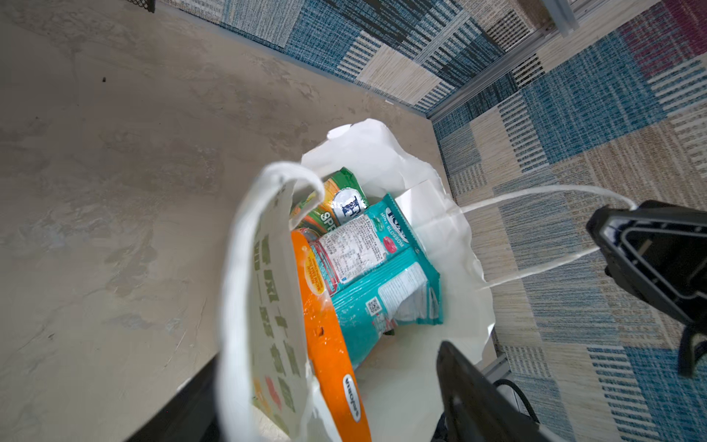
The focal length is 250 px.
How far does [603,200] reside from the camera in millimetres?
565

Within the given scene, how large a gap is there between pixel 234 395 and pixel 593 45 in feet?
2.97

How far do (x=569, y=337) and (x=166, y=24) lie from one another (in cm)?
103.9

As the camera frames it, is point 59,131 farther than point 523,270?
No

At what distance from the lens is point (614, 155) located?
0.55 metres

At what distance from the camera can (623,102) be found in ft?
1.78

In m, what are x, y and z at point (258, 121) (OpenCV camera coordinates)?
(-0.151, -0.157, 0.446)

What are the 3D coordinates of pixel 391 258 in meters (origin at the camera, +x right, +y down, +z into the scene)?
(0.046, 0.038, 0.230)

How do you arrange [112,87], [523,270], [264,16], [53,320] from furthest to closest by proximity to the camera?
1. [523,270]
2. [264,16]
3. [112,87]
4. [53,320]

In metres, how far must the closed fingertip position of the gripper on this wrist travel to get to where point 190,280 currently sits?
0.30

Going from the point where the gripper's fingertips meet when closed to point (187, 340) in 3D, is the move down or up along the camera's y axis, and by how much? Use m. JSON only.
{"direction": "down", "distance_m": 0.093}

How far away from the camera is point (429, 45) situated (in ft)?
2.05

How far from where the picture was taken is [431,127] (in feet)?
2.75

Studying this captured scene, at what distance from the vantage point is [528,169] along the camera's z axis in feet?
2.23

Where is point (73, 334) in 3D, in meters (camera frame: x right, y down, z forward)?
(-0.272, 0.114, 0.249)

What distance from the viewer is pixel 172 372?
0.28 metres

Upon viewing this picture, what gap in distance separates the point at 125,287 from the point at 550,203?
2.868 feet

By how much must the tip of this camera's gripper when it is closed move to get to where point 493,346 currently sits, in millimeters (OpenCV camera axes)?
(426, 295, 596)

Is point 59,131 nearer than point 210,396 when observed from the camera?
No

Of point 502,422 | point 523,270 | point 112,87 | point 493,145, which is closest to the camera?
point 502,422

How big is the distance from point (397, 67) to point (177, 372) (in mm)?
750

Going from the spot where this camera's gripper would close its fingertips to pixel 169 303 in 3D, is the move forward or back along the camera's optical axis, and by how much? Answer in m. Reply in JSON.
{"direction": "forward", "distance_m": 0.206}

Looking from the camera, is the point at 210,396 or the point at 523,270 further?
the point at 523,270

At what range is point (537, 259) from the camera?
2.163 ft

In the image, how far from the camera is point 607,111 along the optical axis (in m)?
0.56

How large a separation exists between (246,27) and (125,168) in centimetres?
35.1

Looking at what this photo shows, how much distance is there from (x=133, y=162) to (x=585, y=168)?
89.5cm
